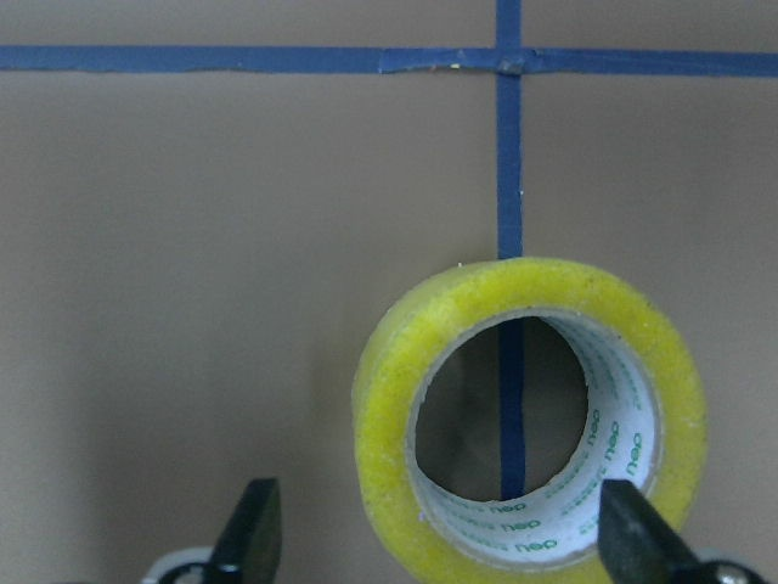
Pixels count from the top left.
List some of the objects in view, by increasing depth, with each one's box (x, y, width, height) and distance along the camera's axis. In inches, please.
1. yellow tape roll: [353, 258, 353, 326]; 7.1 in
2. blue tape strip: [0, 12, 778, 65]; 8.4 in
3. blue tape strip: [496, 0, 30, 500]; 8.4 in

